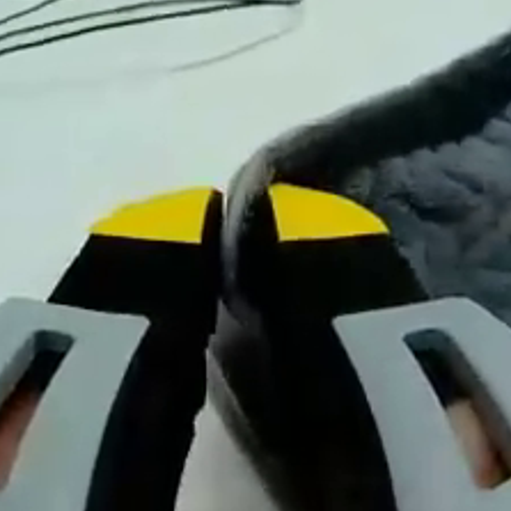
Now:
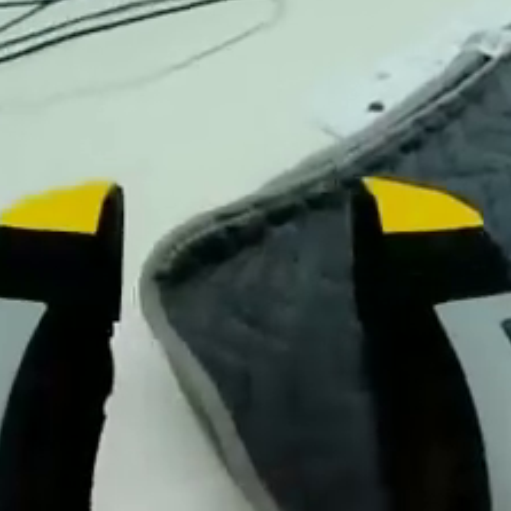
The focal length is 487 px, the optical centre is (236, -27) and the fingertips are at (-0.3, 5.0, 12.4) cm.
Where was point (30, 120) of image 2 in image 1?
[44, 109]
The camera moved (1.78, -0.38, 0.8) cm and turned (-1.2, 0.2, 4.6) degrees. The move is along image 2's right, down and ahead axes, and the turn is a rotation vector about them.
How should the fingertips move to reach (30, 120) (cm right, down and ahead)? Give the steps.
In image 1: (44, 109)
Lens distortion: too large to triangulate
Estimated depth: about 33.2 cm
Right of the camera: about -15.5 cm
Down from the camera: about 11.1 cm
Offset = (right, down, depth) - fingertips = (-15.5, 11.1, 33.2) - (-0.3, 5.0, 12.4) = (-15.2, 6.1, 20.8) cm
If I closed now, would that point be between the fingertips? no
